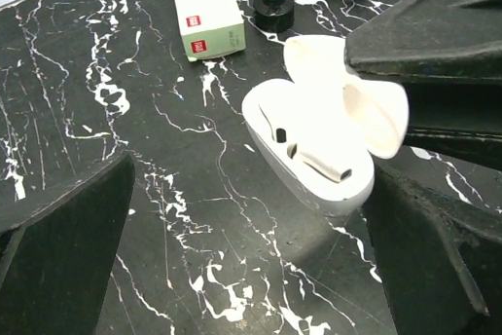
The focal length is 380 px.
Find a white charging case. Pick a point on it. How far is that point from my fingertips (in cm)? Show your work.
Where the fingertips would meet: at (244, 168), depth ≈ 14.9 cm
White charging case: at (317, 126), depth ≈ 10.9 cm
Ahead = object depth − fingertip depth = 10.9 − 14.9 = -4.0 cm
Right of the fingertips ≈ 2.1 cm
Down from the fingertips ≈ -1.7 cm
Straight-line distance = √(ahead² + right² + down²) = √((-4.0)² + 2.1² + (-1.7)²) = 4.8 cm
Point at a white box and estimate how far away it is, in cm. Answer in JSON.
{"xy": [211, 24], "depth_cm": 33.0}
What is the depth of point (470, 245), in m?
0.07
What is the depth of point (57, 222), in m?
0.09
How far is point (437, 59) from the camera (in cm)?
9.4
